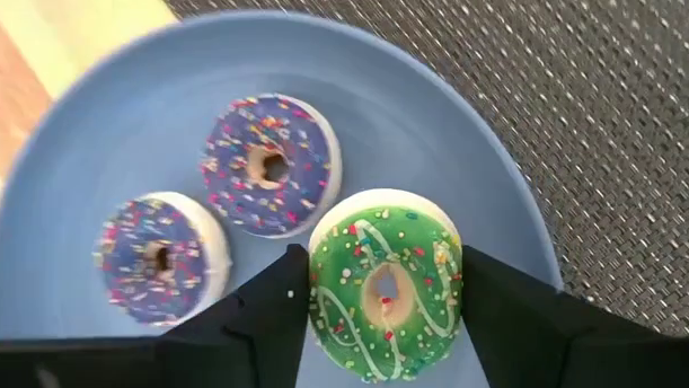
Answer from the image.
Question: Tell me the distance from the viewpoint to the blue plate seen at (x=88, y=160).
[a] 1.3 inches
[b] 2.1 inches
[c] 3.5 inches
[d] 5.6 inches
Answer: d

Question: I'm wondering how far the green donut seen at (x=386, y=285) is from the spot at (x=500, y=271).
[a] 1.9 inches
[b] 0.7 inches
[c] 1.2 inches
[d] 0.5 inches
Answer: c

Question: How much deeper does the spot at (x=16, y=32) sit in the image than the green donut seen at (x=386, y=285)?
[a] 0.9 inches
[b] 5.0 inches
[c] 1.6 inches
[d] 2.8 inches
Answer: d

